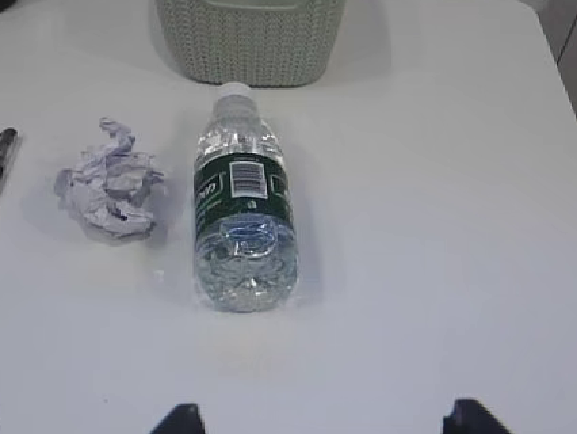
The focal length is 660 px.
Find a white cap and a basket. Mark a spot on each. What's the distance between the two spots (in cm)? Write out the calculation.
White cap: at (232, 88), depth ~ 47.8 cm
Basket: at (259, 34), depth ~ 50.7 cm
Offset across the image ~ 5.2 cm
Depth offset = 50.7 - 47.8 = 2.9 cm
Distance = sqrt(offset across the image**2 + depth offset**2) = sqrt(5.2**2 + 2.9**2) = 6.0 cm
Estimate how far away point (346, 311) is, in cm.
41.9
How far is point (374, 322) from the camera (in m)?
0.416
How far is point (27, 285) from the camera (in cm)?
40.6
